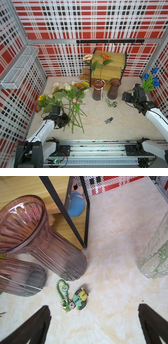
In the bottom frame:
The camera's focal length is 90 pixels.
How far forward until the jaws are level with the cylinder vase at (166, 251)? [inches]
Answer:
Roughly 2.9 inches.
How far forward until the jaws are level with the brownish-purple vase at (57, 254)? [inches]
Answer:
Roughly 4.4 inches.
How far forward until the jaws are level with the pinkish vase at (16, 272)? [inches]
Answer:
Roughly 5.4 inches.
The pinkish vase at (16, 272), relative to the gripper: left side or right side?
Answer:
Left.
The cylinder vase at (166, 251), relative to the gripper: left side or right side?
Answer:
Hmm, right.
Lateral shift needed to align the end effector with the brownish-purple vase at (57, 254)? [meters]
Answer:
0.076 meters to the left, approximately.
